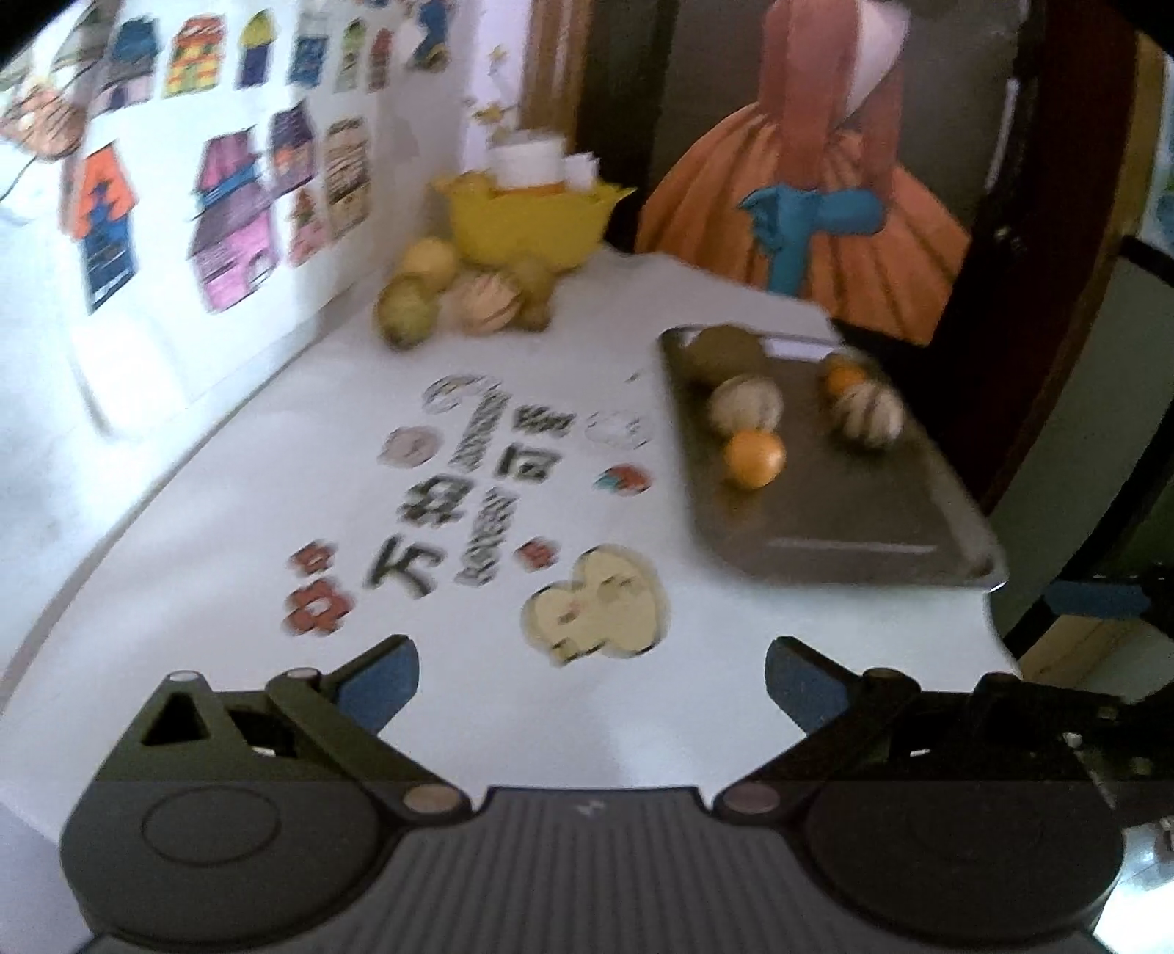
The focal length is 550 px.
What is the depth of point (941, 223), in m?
0.72
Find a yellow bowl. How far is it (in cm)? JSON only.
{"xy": [495, 227], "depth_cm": 48.6}
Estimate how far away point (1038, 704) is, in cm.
6.4
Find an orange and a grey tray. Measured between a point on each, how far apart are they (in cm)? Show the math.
Orange: pixel (756, 455), depth: about 29.9 cm
Grey tray: pixel (845, 514), depth: about 30.9 cm
Gap in the image plane: about 7.1 cm
Depth gap = 30.9 - 29.9 = 1.0 cm
Distance = sqrt(gap in the image plane^2 + depth gap^2) = sqrt(7.1^2 + 1.0^2) = 7.2 cm
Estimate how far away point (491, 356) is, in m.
0.40
